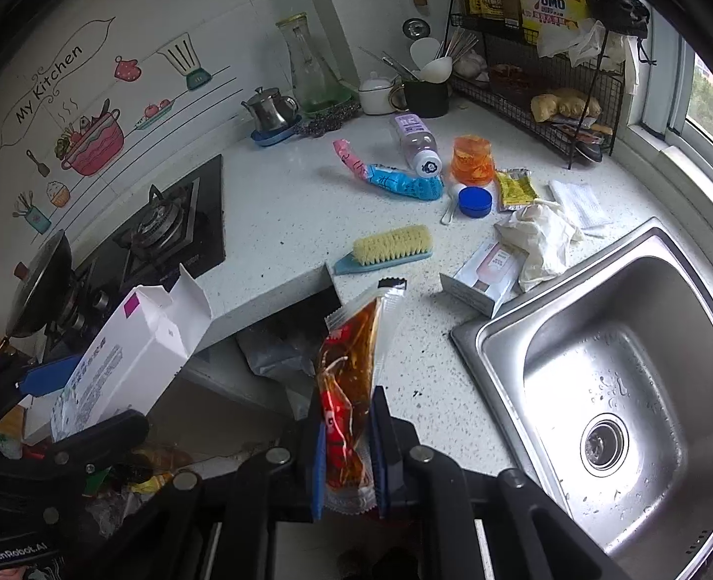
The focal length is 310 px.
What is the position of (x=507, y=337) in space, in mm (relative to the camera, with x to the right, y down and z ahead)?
(144, 42, 260)

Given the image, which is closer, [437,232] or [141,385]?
[141,385]

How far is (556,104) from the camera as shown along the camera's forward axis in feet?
1.117

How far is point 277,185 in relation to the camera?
19.75 inches

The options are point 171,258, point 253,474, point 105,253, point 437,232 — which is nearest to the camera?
point 253,474

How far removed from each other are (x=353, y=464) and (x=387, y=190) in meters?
0.384

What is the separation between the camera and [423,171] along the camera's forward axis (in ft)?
1.262

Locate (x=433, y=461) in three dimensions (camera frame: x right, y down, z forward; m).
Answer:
(0.022, 0.046, 0.072)

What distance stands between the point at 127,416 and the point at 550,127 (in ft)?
1.932

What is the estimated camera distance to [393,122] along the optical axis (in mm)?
424

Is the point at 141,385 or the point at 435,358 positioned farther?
the point at 435,358

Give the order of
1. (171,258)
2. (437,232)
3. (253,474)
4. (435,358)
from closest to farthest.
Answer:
(253,474) < (435,358) < (437,232) < (171,258)

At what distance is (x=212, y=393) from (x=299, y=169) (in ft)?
1.642

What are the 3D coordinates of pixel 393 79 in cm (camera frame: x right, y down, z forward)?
(8.0, -44.3, 51.9)

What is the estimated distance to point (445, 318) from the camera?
28.9cm

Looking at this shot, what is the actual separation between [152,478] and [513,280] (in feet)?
4.517

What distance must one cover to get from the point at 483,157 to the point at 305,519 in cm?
41.1

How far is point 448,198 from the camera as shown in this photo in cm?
38.4

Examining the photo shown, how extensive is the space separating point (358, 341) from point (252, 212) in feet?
1.384

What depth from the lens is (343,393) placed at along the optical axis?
0.110 metres

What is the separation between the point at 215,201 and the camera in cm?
52.9

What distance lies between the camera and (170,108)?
564mm

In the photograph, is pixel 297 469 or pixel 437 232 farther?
pixel 437 232
